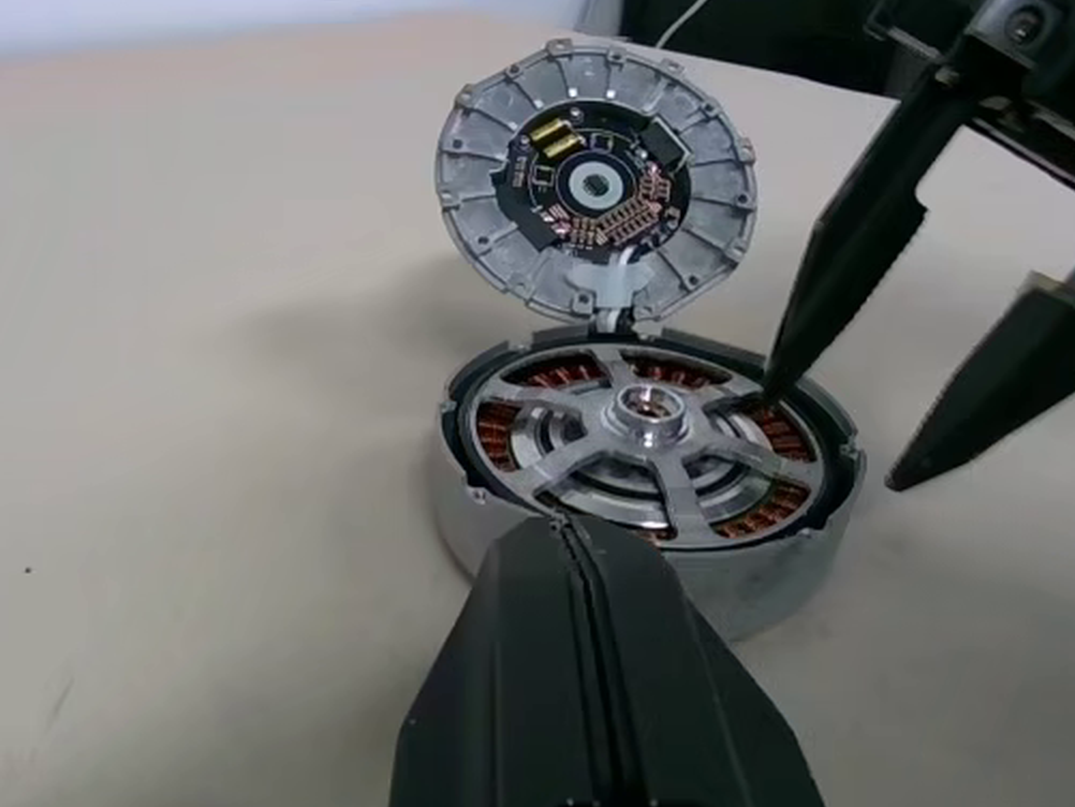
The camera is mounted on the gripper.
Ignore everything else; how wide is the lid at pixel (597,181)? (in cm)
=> 8.1 cm
